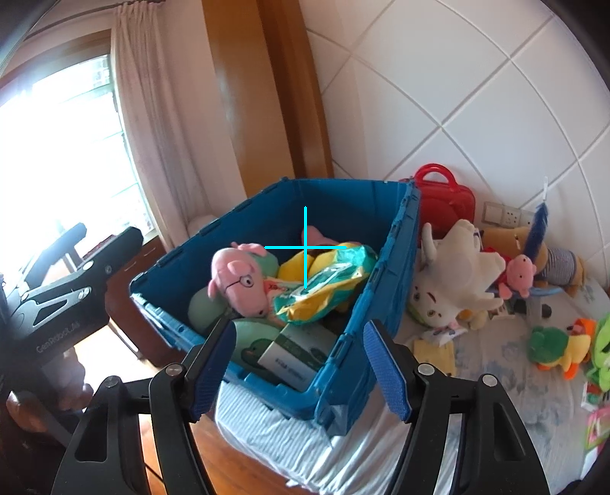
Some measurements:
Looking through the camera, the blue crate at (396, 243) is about 32.4 cm away.
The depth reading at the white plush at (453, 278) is 42.9 cm.
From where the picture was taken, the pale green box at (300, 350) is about 25.7 cm away.
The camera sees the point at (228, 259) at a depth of 35.8 cm.
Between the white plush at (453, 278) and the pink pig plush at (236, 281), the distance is 43.5 cm.
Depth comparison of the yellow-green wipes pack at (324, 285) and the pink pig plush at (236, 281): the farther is the pink pig plush.
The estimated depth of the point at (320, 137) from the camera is 77.2 cm.
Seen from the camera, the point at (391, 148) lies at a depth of 75.1 cm.
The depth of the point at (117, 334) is 134.2 cm.
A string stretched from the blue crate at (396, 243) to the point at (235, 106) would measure 87.4 cm.
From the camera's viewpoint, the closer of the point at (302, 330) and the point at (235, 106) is the point at (302, 330).
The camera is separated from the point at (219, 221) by 51.6 cm.
